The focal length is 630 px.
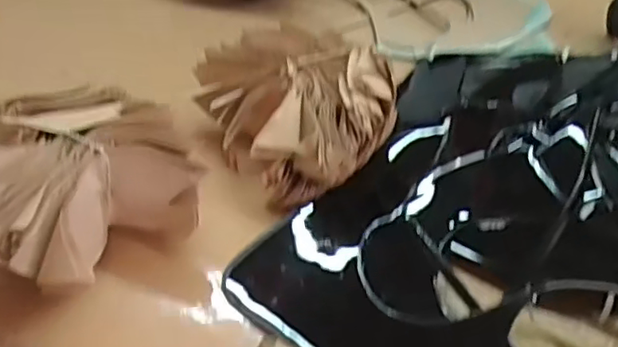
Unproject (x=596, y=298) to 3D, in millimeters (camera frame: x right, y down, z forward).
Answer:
(201, 88, 444)

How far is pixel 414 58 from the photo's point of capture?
63.0 cm

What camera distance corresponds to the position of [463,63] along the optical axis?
0.596 meters

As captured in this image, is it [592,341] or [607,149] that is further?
[607,149]

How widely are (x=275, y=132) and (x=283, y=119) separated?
12 millimetres

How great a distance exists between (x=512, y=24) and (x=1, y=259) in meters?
0.563

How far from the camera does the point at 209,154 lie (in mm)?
519

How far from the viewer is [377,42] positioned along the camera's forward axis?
2.142 feet

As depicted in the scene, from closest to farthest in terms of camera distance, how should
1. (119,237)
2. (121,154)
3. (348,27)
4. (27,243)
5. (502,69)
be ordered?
1. (27,243)
2. (121,154)
3. (119,237)
4. (502,69)
5. (348,27)

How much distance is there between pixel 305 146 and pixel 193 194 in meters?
0.086

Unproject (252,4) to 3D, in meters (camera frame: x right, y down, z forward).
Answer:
(-0.061, -0.181, 0.676)

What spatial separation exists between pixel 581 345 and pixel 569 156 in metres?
0.149

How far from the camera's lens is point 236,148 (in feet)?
1.672

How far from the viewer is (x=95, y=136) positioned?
417mm

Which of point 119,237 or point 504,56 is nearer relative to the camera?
point 119,237

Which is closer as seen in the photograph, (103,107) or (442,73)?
(103,107)

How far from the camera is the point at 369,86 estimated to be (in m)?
0.472

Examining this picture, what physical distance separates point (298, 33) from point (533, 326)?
29.1 cm

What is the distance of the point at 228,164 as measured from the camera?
1.707 feet

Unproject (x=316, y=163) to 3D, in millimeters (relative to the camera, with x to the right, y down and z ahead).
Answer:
(5, -7, 449)

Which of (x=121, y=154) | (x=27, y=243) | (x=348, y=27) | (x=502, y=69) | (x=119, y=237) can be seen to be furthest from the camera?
(x=348, y=27)

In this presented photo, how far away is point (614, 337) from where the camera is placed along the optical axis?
44.1cm

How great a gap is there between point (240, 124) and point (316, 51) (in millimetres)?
90
